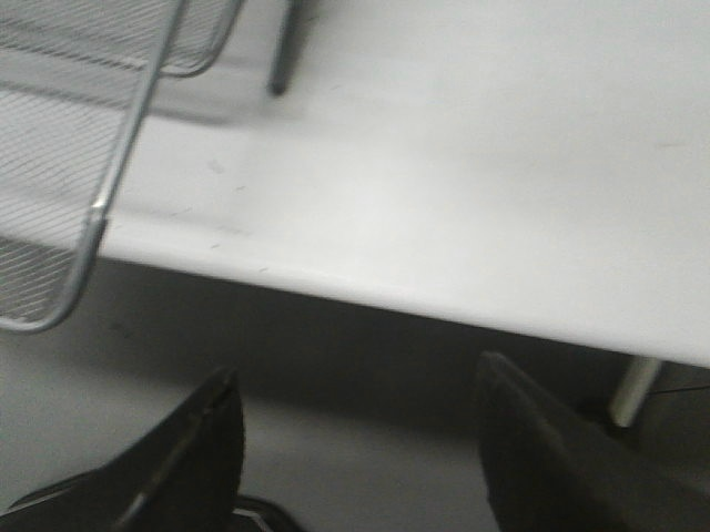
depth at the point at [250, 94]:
344 mm
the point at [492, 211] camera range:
324 mm
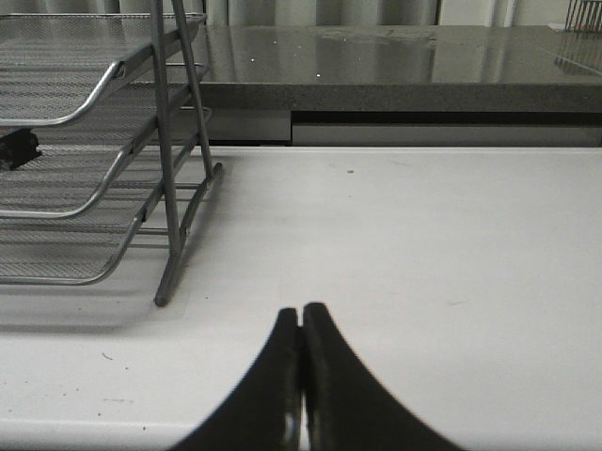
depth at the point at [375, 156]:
658 mm
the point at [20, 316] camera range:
374 mm
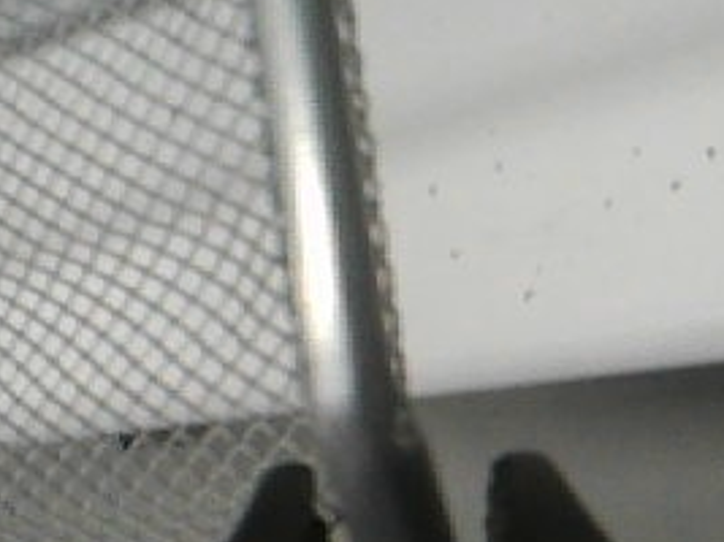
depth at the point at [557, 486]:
108 mm
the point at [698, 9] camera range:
203 mm
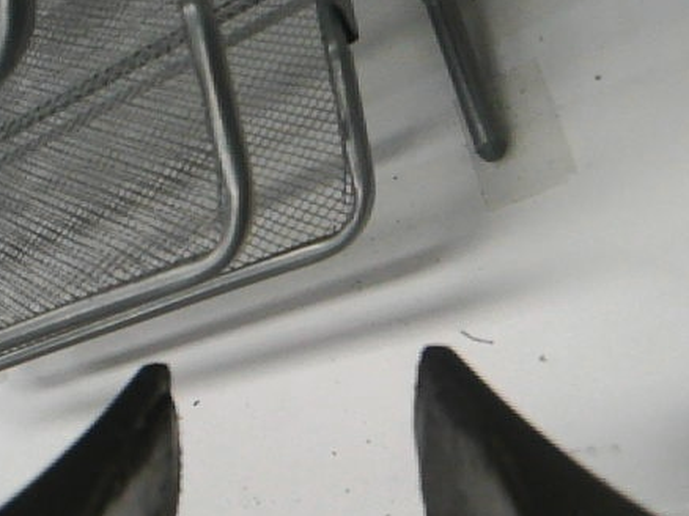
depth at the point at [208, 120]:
155 mm
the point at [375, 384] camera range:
267 mm
